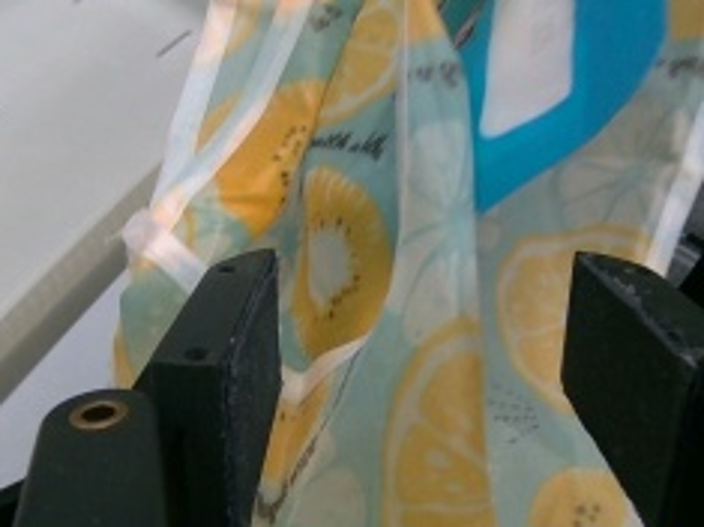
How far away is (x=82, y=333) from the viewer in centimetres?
30.5

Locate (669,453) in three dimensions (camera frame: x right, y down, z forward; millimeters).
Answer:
(38, 22, 75)

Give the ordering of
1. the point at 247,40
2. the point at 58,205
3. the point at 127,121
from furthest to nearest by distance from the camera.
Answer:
the point at 127,121, the point at 58,205, the point at 247,40

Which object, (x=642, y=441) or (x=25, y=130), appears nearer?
(x=642, y=441)

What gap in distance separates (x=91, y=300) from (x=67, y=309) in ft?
0.04

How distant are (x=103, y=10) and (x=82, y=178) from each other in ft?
0.44

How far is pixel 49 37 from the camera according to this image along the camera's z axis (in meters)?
0.39

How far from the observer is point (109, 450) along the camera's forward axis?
6.4cm

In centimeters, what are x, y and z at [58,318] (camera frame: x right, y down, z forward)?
(-13.7, 2.6, 30.4)

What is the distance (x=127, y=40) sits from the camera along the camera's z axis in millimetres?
408

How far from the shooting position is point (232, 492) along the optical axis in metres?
0.08

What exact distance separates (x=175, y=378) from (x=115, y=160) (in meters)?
0.31

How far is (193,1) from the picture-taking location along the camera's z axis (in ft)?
1.42

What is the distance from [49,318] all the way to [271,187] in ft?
0.66

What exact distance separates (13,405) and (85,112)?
0.17 meters

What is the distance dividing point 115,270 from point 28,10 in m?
0.19

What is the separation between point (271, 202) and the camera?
0.486ft

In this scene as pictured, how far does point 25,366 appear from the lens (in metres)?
0.29

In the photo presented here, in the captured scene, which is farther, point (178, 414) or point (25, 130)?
point (25, 130)

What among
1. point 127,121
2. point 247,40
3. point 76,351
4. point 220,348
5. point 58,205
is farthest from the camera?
point 127,121

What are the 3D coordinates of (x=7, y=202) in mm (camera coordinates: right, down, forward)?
(-172, -30, 328)

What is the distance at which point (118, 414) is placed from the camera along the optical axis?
0.228ft

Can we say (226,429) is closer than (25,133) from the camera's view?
Yes
